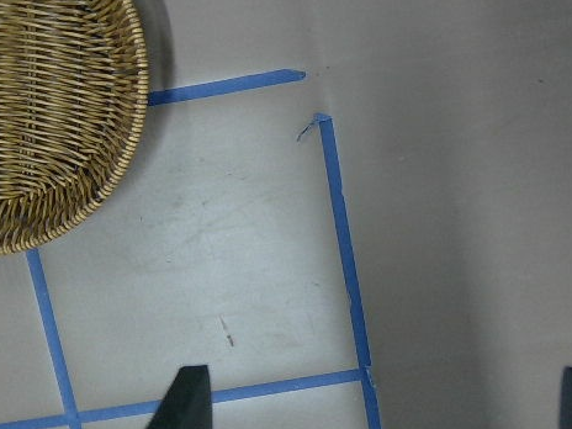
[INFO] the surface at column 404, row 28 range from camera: 39.5 cm
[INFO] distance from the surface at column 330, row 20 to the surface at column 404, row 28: 5.2 cm
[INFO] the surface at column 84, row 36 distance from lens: 40.6 cm
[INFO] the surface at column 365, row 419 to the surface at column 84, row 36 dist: 35.4 cm
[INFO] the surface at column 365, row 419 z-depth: 45.8 cm
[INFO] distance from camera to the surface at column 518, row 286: 42.7 cm
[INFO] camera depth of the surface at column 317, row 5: 39.6 cm
